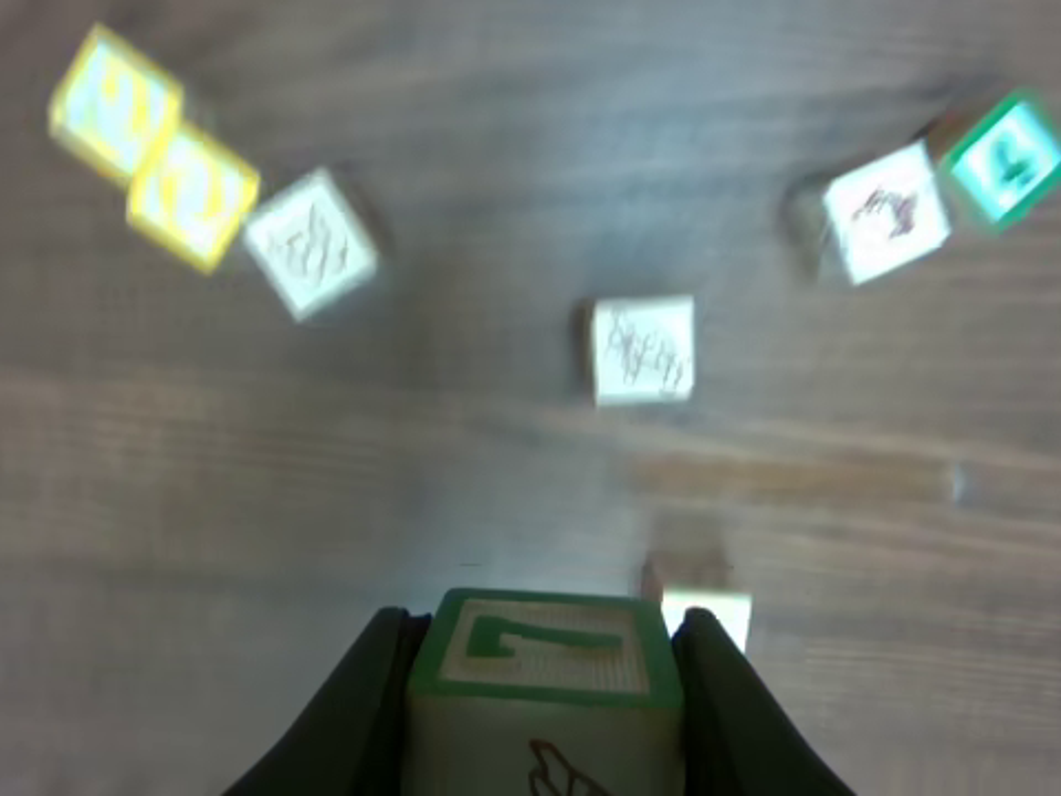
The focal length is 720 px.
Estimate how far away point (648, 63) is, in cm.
23.1
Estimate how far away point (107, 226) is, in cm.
23.8
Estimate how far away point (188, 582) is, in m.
0.265
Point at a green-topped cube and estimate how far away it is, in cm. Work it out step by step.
Location: (1011, 158)
Edges: (977, 122), (1039, 200)
Span in the image = sqrt((1039 - 977)**2 + (200 - 122)**2) = 100 px
True span ~ 3.1 cm
Distance = focal length * true span / span in the image = 720 * 3.1 / 100 = 22.3 cm
